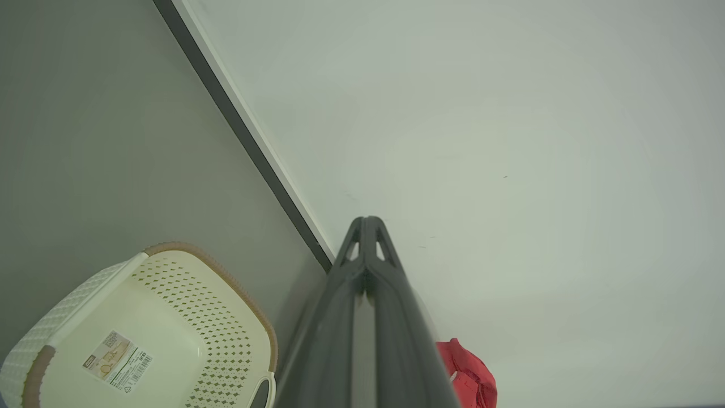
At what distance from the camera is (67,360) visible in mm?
327

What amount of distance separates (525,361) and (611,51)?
107.2cm

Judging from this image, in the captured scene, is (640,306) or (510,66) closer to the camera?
(510,66)

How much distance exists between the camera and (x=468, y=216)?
71.1 centimetres

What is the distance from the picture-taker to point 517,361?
1066mm

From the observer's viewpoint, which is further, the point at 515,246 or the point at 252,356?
the point at 515,246

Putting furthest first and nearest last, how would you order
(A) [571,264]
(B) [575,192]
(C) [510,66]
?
1. (A) [571,264]
2. (B) [575,192]
3. (C) [510,66]

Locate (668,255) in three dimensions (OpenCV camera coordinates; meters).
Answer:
(0.802, 0.106, 0.680)

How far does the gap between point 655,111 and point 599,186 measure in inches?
6.90

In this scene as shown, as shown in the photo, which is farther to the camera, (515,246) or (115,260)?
(515,246)

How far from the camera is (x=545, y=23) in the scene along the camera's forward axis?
1.508 feet

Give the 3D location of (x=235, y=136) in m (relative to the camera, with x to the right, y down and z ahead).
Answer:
(-0.328, -0.200, 0.694)

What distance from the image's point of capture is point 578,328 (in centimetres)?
90.7

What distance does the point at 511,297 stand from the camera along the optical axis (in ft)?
2.83

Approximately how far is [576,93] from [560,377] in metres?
1.14

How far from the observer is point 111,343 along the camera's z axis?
0.38 metres

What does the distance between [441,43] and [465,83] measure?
8.7 centimetres

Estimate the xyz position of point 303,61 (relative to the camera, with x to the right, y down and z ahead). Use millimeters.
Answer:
(-120, -309, 545)

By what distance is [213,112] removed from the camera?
0.64 meters

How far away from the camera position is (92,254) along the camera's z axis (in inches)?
15.06

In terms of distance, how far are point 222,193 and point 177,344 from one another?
0.33 m

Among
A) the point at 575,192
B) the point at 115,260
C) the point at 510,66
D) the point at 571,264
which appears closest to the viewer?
the point at 115,260

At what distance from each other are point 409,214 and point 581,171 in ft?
1.32
